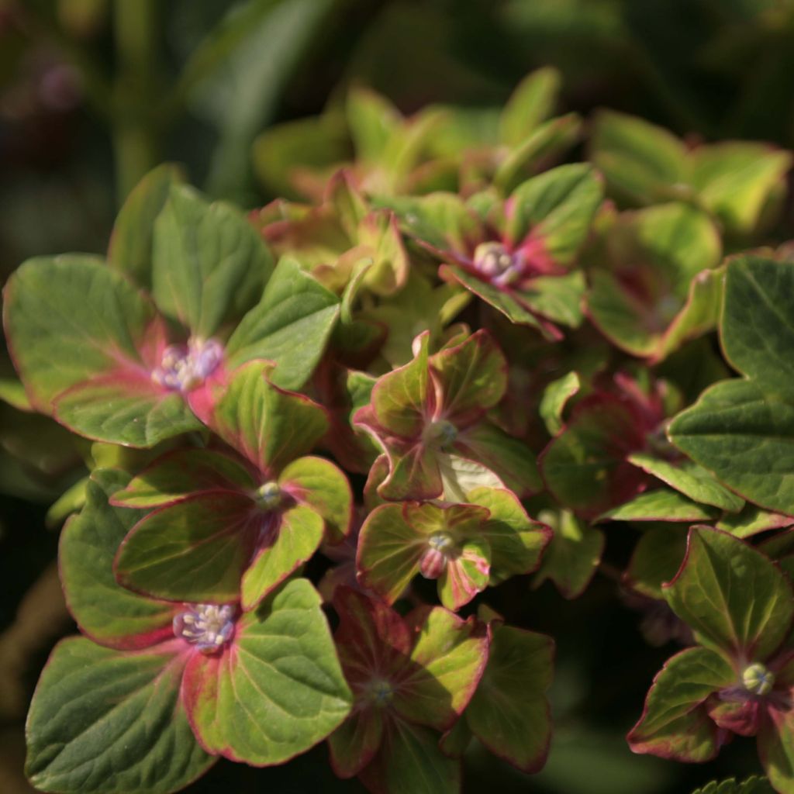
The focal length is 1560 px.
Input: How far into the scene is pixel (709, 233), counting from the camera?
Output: Somewhere near 20.2cm.
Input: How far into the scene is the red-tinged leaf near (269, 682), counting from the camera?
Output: Somewhere near 16.4cm.
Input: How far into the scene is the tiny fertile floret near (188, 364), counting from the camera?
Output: Somewhere near 18.6cm.
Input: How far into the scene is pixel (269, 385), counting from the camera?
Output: Somewhere near 16.6cm.
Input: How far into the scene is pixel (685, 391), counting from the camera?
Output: Somewhere near 19.3cm.
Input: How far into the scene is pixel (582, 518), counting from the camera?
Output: Somewhere near 17.9cm.
